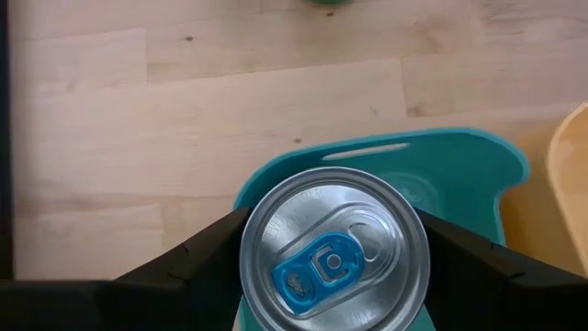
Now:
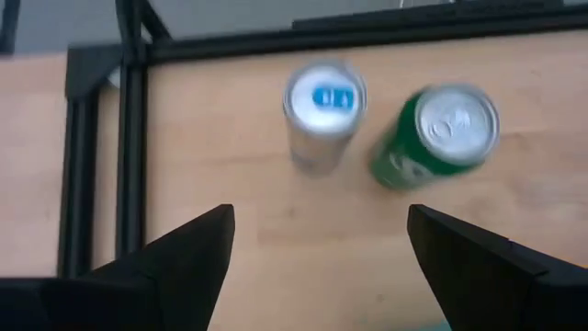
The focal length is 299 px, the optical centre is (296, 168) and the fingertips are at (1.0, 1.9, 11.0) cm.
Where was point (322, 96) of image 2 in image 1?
out of view
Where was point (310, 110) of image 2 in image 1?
out of view
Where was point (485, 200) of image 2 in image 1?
[440, 18]
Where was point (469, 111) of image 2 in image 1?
out of view
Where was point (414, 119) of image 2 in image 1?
out of view
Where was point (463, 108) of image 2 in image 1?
out of view
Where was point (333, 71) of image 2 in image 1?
out of view
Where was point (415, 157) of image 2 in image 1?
out of view
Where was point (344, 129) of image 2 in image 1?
out of view
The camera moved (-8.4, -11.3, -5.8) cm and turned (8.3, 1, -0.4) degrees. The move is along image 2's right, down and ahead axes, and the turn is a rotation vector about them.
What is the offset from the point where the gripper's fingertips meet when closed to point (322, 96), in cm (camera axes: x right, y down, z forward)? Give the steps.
Match in image 1: out of view, so can't triangulate
Depth ≈ 18.4 cm
Right of the camera = (x - centre x) × depth / focal length = (322 - 296) × 18.4 / 299 = 1.6 cm
Down from the camera = (y - centre y) × depth / focal length = (96 - 168) × 18.4 / 299 = -4.4 cm
From the fingertips = (right, down, depth) - fingertips = (1.6, -4.4, 18.4) - (1.0, 1.9, 11.0) = (0.6, -6.3, 7.4) cm
Would the fingertips close on that exact spot? no
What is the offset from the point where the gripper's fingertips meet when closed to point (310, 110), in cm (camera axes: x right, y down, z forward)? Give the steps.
Match in image 1: out of view, so can't triangulate
Depth ≈ 18.3 cm
Right of the camera = (x - centre x) × depth / focal length = (310 - 296) × 18.3 / 299 = 0.9 cm
Down from the camera = (y - centre y) × depth / focal length = (110 - 168) × 18.3 / 299 = -3.5 cm
From the fingertips = (right, down, depth) - fingertips = (0.9, -3.5, 18.3) - (1.0, 1.9, 11.0) = (-0.1, -5.4, 7.3) cm
Would the fingertips close on that exact spot? no
